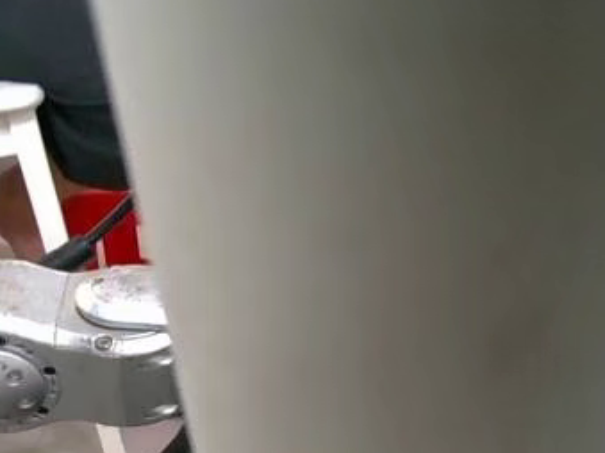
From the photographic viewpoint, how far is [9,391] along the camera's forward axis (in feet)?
0.851

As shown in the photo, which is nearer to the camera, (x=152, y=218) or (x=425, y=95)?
(x=425, y=95)

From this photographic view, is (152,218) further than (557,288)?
Yes

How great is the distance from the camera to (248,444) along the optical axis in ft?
0.205

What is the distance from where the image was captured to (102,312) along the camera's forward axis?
25.8cm

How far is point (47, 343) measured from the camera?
25.3 cm

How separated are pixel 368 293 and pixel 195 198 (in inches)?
0.68

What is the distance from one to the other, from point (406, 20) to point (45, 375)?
23.3cm

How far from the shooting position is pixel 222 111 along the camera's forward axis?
0.186 ft

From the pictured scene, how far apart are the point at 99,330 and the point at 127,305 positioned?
0.013 m

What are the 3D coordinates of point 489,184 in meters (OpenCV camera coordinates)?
(0.013, -0.003, 0.051)

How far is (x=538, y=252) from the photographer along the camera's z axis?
0.051 m

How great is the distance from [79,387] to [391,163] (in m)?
0.224

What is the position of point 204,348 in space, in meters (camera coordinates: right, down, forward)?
(-0.009, 0.011, 0.064)

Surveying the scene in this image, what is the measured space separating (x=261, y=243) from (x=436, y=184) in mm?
15

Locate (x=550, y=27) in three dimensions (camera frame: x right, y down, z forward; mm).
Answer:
(17, -13, 49)

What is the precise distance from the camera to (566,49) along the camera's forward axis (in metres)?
0.049

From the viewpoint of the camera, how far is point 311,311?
5.6cm

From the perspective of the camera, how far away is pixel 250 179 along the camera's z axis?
0.186 ft
